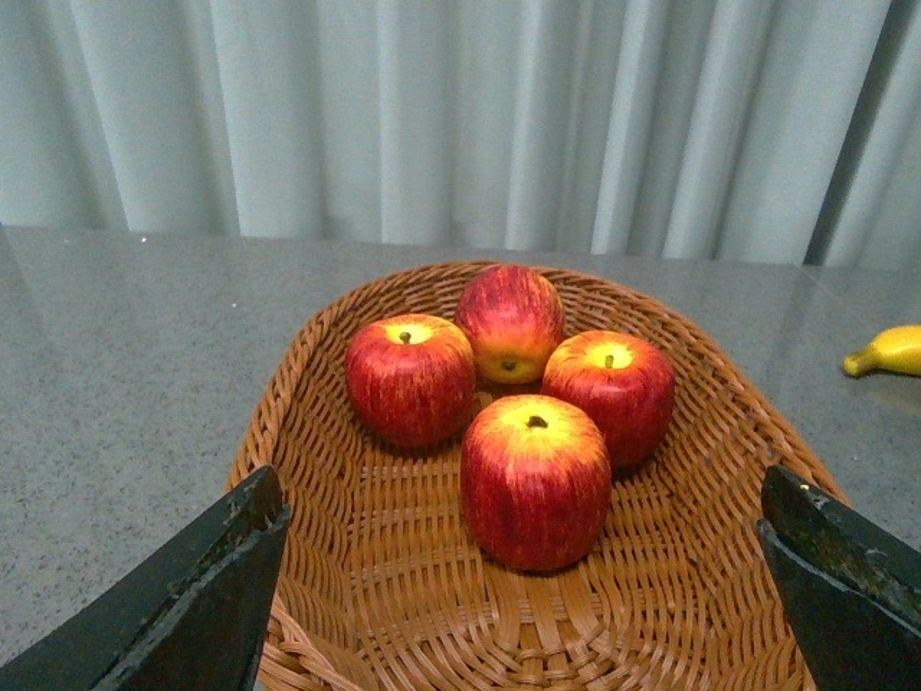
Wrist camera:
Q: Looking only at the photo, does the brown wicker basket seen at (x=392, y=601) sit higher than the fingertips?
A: No
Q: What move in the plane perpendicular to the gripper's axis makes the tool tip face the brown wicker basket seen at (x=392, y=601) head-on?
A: Left: 3.7 centimetres / down: 13.9 centimetres
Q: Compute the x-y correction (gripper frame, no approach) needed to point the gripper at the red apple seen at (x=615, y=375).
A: Right: 6.7 centimetres / down: 8.0 centimetres
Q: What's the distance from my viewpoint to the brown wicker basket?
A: 23.8 centimetres
